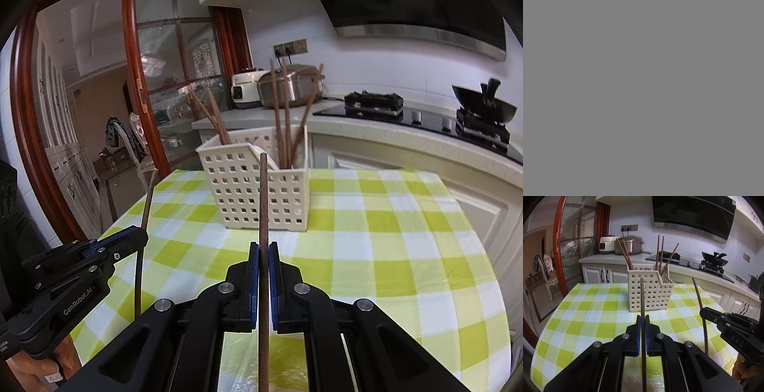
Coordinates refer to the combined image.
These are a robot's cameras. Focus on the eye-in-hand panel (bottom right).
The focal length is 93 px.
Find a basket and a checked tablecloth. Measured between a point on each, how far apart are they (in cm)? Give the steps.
Basket: pixel (651, 292), depth ~ 28.4 cm
Checked tablecloth: pixel (586, 310), depth ~ 29.7 cm
Difference across the image ~ 24.5 cm
Depth difference = 29.7 - 28.4 = 1.3 cm
Distance = sqrt(difference across the image**2 + depth difference**2) = sqrt(24.5**2 + 1.3**2) = 24.5 cm
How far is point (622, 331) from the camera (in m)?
0.24
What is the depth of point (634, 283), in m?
0.26
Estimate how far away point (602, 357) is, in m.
0.05
